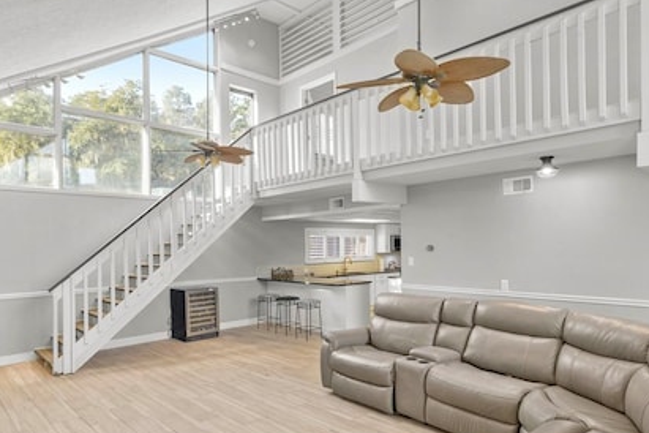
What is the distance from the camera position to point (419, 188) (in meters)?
6.15

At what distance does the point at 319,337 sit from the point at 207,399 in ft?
10.6

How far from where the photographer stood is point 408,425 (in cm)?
357

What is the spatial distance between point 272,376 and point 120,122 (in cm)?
488

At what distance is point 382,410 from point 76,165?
575cm

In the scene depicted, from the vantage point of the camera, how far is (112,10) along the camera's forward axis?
177 inches

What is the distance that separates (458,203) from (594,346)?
2.85m

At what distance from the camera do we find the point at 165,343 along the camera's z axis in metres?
6.88

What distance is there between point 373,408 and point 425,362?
0.74m

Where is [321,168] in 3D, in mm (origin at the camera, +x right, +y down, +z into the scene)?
(-45, -651, 6192)

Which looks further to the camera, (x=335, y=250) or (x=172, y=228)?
(x=335, y=250)

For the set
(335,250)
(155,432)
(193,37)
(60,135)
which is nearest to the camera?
(155,432)

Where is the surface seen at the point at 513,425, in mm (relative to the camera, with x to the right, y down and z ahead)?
(1393, 1547, 2951)

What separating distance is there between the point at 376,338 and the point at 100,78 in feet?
19.5

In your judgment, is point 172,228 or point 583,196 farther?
point 172,228

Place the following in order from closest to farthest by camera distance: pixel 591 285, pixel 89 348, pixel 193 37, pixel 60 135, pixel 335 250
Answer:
pixel 591 285
pixel 89 348
pixel 60 135
pixel 193 37
pixel 335 250

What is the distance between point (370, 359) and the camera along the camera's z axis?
158 inches

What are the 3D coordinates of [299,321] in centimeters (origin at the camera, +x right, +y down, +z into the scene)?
(-50, 210, 815)

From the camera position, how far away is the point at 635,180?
14.0 ft

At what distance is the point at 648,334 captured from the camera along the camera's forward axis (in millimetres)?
2795

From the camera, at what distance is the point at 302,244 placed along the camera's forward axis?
944cm

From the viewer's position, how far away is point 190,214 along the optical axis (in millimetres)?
7172

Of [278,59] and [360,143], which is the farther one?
[278,59]
